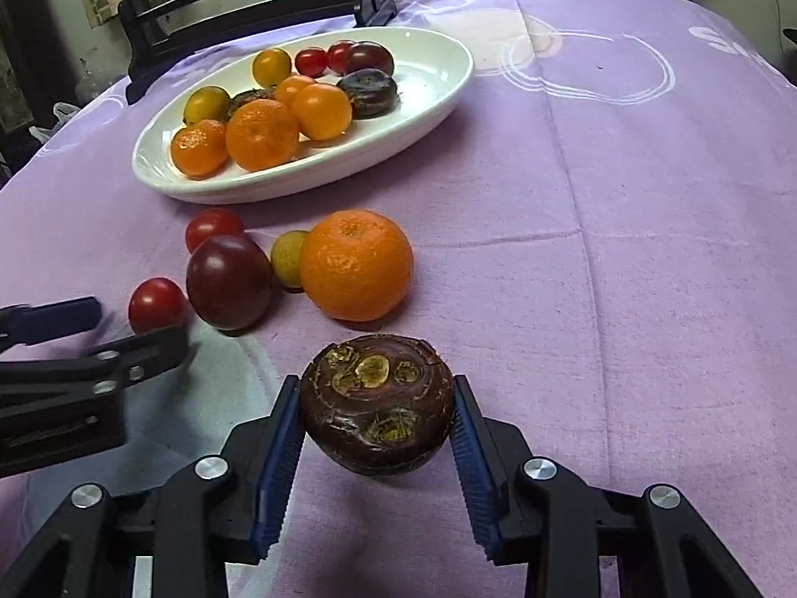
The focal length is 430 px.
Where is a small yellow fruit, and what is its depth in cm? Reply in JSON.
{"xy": [287, 248], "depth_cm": 18.8}
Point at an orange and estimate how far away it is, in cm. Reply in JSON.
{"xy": [357, 258], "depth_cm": 15.8}
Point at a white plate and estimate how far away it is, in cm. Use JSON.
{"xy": [431, 61], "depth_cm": 30.9}
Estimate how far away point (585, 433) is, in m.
0.13
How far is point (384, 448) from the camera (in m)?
0.10
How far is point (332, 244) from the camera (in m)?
0.16
